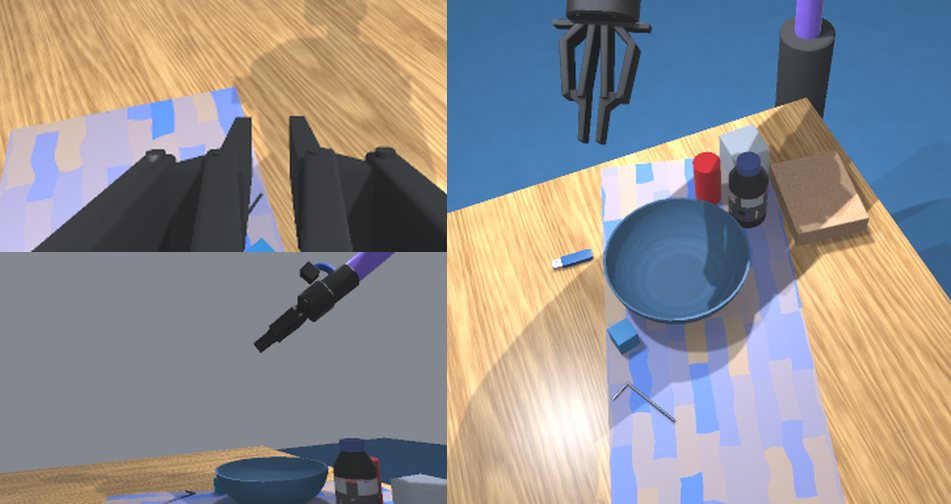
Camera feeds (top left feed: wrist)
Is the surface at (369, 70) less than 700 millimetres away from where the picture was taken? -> Yes.
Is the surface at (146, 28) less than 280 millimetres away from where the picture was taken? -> No.
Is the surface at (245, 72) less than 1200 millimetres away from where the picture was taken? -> Yes.
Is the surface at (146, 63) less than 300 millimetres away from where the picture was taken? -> No.
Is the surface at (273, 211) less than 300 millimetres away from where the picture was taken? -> No.
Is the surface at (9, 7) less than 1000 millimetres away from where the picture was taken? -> Yes.
